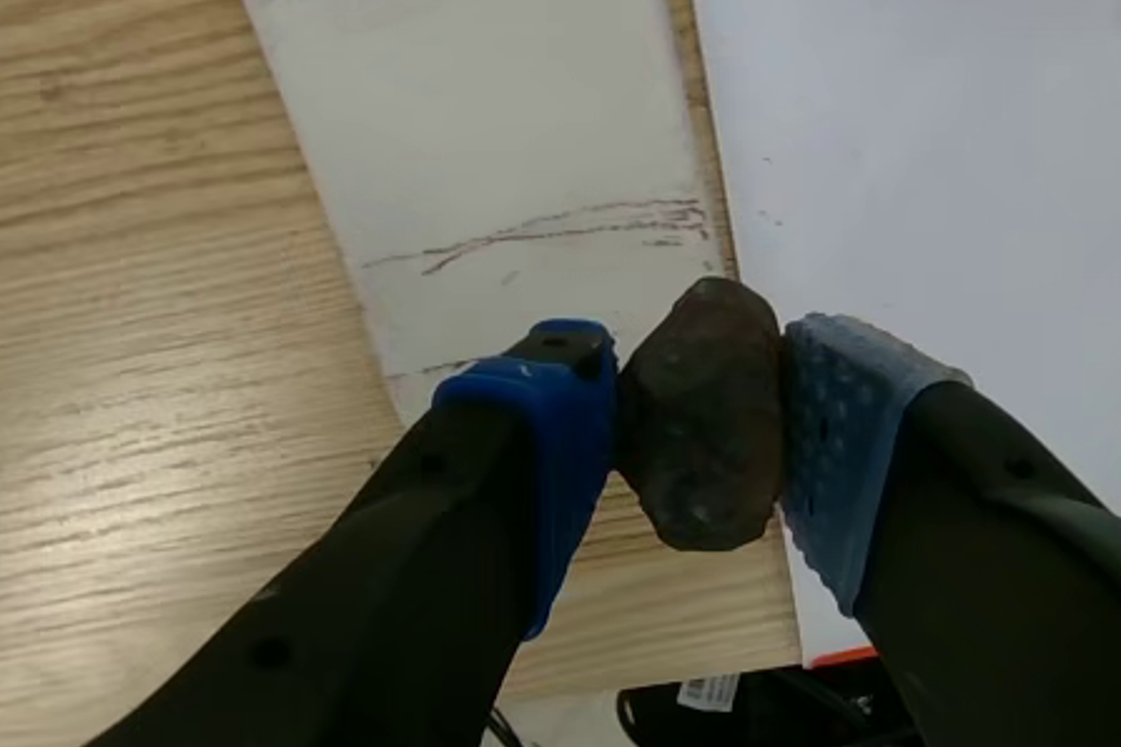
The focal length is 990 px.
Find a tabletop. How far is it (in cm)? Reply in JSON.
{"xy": [28, 251], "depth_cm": 18.2}
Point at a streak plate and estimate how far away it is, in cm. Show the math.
Position in the image: (480, 78)
Edges: (298, 135), (665, 20)
Apparent span = sqrt((665 - 298)**2 + (135 - 20)**2) = 385 px
True span ~ 6.1 cm
Distance = focal length * true span / apparent span = 990 * 6.1 / 385 = 15.7 cm
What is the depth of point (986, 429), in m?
0.10
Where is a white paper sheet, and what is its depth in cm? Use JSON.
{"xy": [1104, 126], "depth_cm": 16.7}
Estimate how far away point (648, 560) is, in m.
0.21
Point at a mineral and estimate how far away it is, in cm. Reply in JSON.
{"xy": [703, 422], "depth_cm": 12.8}
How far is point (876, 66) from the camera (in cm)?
16.4
